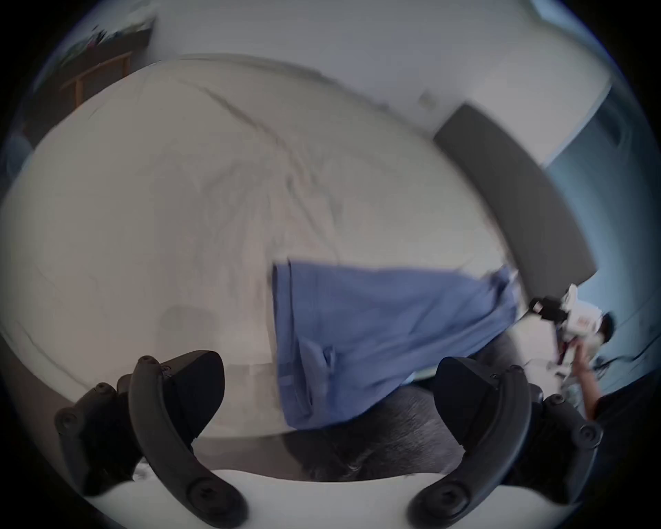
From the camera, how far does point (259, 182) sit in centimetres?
21.2

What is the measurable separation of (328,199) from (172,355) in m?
0.245

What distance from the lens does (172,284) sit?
0.413ft

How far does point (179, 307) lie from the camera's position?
0.123 meters

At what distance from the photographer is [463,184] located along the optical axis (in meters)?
0.878

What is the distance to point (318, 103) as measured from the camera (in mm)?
448

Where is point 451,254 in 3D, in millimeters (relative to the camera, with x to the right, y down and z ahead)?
(257, -22, 369)

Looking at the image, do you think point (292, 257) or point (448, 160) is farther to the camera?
point (448, 160)

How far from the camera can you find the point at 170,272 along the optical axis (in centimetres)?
12.9

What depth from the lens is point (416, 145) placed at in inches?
28.44

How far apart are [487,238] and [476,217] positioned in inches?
4.17

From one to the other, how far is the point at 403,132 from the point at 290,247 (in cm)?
89.6

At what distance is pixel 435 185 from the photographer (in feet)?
1.772

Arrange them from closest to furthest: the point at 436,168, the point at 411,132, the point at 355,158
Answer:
the point at 355,158 < the point at 436,168 < the point at 411,132

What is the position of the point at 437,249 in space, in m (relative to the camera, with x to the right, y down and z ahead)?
(0.206, -0.030, 0.343)

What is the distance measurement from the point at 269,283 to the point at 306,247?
58 mm

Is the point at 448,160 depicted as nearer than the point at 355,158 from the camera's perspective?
No

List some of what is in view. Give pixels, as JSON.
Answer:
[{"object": "blue short-sleeved shirt", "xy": [375, 322]}]
